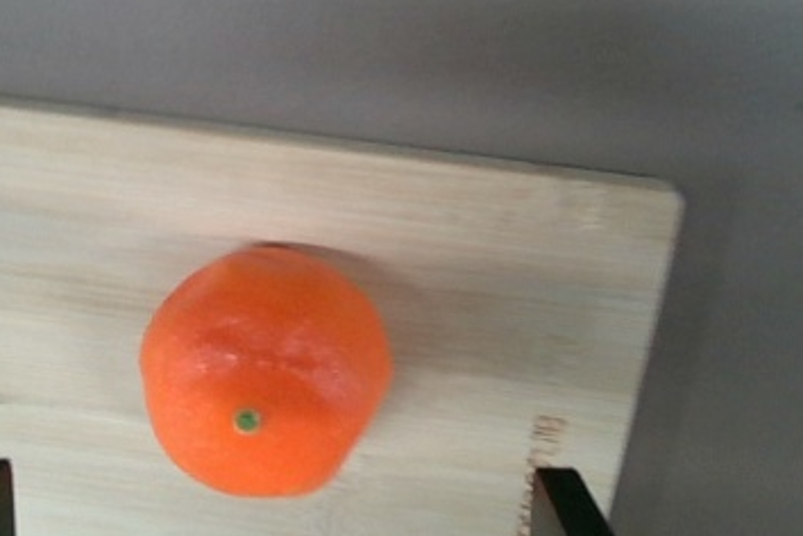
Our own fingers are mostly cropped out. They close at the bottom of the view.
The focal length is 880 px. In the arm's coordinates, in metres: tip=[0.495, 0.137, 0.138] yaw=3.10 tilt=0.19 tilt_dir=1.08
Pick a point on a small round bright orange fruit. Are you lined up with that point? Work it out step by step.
Small round bright orange fruit: at (268, 371)
Where the gripper would land: (317, 325)
Gap right in the image ≈ -0.013 m
Gap up in the image ≈ -0.011 m
Image right, in the arm's axes = (cos(yaw), sin(yaw)) = (cos(3.10), sin(3.10)) = (-0.999, 0.042)
Image up, in the arm's axes = (-sin(yaw), cos(yaw)) = (-0.042, -0.999)
Move = gap right × image right + gap up × image up = -0.013 × (-0.999, 0.042) + (-0.011) × (-0.042, -0.999) = (0.013, 0.010) m
Goal = tip + move = (0.495, 0.137) + (0.013, 0.010) = (0.508, 0.147) m
Distance to move = √(0.013² + 0.010²) = 0.016 m
Lined up (within 0.02 m)? 0.016 < 0.02, so yes
